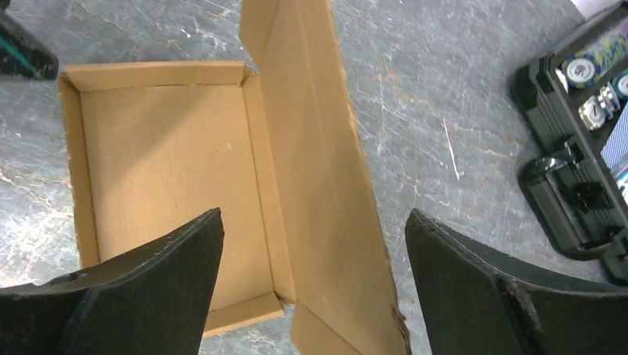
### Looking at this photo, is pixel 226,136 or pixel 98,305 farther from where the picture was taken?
Pixel 226,136

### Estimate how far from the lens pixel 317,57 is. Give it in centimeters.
Roughly 17.0 cm

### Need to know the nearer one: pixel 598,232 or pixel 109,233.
Pixel 109,233

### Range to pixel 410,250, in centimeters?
Roughly 14.2 cm

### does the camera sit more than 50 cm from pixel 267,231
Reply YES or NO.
NO

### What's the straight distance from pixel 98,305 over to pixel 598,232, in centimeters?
Roughly 49.2 cm

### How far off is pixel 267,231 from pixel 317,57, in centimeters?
Roughly 17.2 cm

